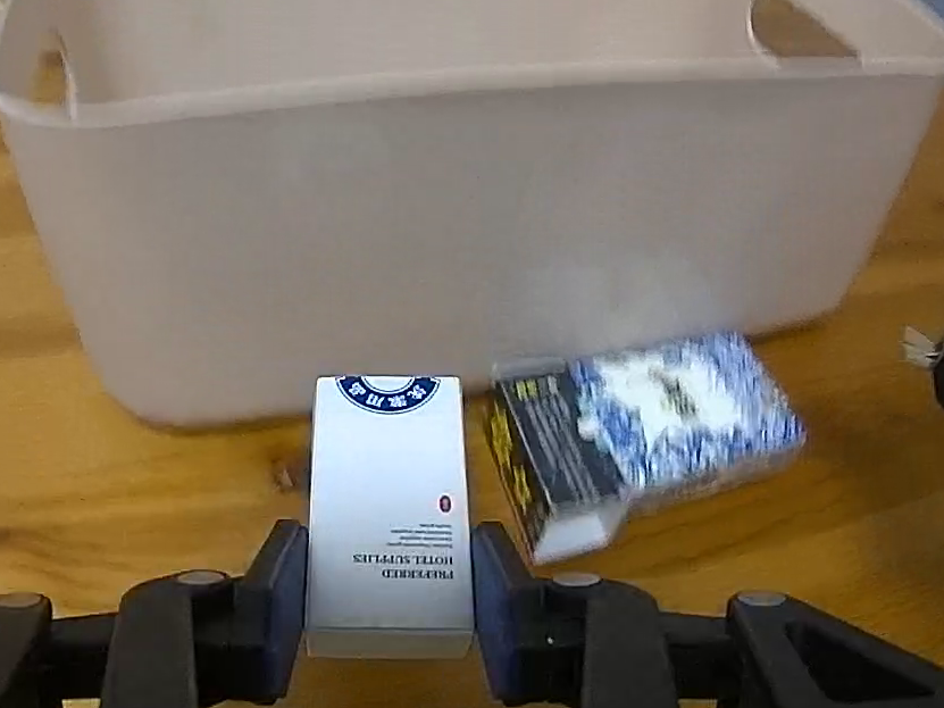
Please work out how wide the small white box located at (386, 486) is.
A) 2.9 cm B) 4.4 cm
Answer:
A
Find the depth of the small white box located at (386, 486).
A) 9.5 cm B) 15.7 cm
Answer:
B
